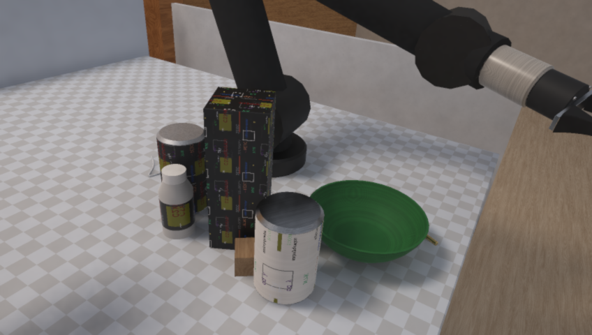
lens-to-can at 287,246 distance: 40.4 centimetres
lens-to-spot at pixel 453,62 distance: 59.7 centimetres
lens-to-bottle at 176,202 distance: 50.4 centimetres
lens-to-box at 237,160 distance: 45.5 centimetres
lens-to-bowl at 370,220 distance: 59.0 centimetres
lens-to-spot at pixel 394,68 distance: 102.4 centimetres
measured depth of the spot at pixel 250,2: 60.2 centimetres
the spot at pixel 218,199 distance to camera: 48.3 centimetres
